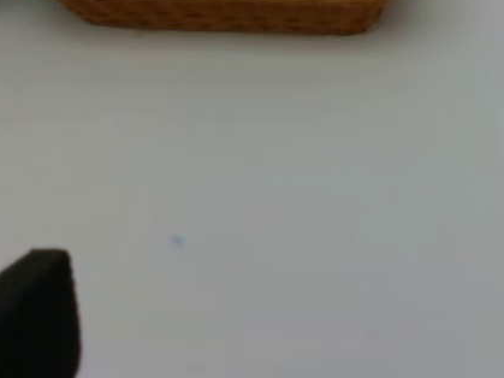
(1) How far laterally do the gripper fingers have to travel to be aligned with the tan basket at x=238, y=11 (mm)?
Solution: 51 millimetres left
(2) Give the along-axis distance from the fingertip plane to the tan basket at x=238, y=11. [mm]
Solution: Around 405 millimetres
